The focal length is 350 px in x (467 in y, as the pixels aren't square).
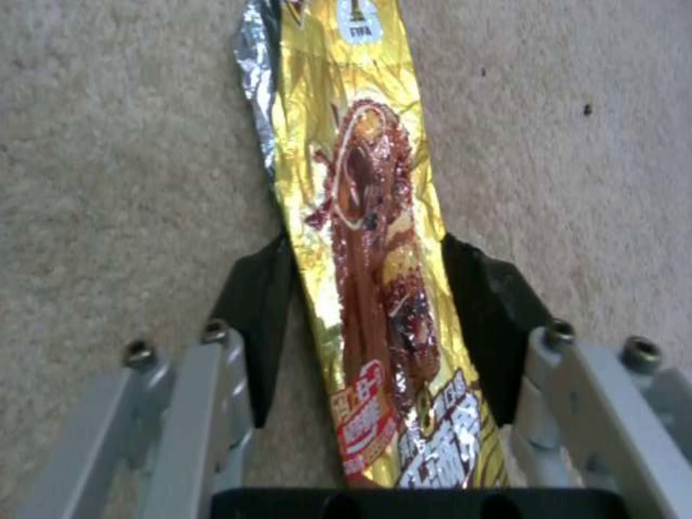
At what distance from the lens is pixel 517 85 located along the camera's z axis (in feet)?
0.58

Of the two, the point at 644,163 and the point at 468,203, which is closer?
the point at 468,203

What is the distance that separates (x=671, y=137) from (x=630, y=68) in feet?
0.17

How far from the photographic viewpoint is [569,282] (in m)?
0.17

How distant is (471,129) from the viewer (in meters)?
0.15

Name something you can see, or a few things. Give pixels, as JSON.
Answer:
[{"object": "yellow wrapper", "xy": [360, 217]}]

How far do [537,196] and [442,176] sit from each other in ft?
0.20

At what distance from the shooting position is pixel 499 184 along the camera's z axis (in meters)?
0.16

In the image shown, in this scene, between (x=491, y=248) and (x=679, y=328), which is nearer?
(x=491, y=248)

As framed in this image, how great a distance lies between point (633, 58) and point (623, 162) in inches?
3.25

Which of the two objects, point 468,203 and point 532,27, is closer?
point 468,203

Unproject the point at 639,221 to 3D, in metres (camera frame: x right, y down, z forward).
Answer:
(0.180, -0.018, 0.212)

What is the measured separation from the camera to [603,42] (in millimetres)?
234

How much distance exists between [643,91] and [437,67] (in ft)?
0.67

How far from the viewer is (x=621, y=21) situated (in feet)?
0.83

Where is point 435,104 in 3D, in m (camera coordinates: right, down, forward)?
(0.038, -0.049, 0.146)

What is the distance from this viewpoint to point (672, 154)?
10.01 inches

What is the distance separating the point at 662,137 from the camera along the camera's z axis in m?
0.25
